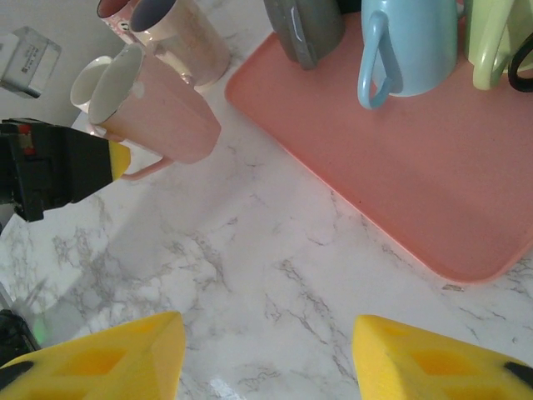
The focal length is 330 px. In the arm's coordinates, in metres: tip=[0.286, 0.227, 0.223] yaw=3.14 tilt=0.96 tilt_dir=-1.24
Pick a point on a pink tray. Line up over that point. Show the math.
Pink tray: pixel (433, 192)
Spot straight below the gripper: (380, 351)
Offset right in the picture ≈ 0.064 m
Offset up in the picture ≈ 0.126 m
Picture right, in the arm's axes = (cos(yaw), sin(yaw)) = (cos(3.14), sin(3.14)) = (-1.000, 0.002)
Picture up, in the arm's axes = (-sin(yaw), cos(yaw)) = (-0.002, -1.000)
Move = offset right * picture right + offset up * picture up = 0.064 * (-1.000, 0.002) + 0.126 * (-0.002, -1.000) = (-0.064, -0.126) m
Target = tip + move = (0.286, 0.227) + (-0.064, -0.126) = (0.222, 0.101) m
Distance to move = sqrt((-0.064)^2 + (-0.126)^2) = 0.141 m
Lined up already (within 0.02 m)? 0.141 >= 0.02, so no
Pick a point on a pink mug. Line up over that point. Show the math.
Pink mug: pixel (162, 117)
Spot straight below the gripper: (380, 351)
Offset right in the picture ≈ -0.140 m
Offset up in the picture ≈ 0.189 m
Picture right, in the arm's axes = (cos(yaw), sin(yaw)) = (cos(3.14), sin(3.14)) = (-1.000, 0.002)
Picture up, in the arm's axes = (-sin(yaw), cos(yaw)) = (-0.002, -1.000)
Move = offset right * picture right + offset up * picture up = -0.140 * (-1.000, 0.002) + 0.189 * (-0.002, -1.000) = (0.140, -0.189) m
Target = tip + move = (0.286, 0.227) + (0.140, -0.189) = (0.426, 0.038) m
Distance to move = sqrt(0.140^2 + (-0.189)^2) = 0.235 m
Lined up already (within 0.02 m)? 0.235 >= 0.02, so no
